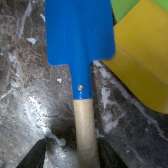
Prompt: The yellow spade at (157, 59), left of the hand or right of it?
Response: right

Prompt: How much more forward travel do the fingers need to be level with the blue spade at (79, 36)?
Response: roughly 0.029 m

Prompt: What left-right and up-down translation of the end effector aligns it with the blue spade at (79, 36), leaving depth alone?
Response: right by 0.007 m, up by 0.088 m

